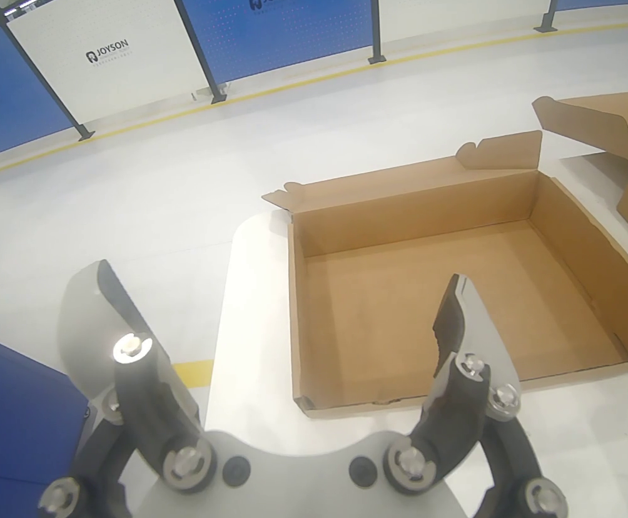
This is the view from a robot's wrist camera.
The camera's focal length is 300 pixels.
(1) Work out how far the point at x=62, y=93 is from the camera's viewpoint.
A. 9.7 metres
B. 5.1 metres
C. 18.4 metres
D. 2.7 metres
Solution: D.
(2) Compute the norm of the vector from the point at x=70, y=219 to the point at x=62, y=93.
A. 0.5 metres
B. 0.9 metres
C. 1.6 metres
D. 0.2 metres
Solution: C.
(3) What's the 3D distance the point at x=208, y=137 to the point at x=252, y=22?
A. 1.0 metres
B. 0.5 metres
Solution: A.
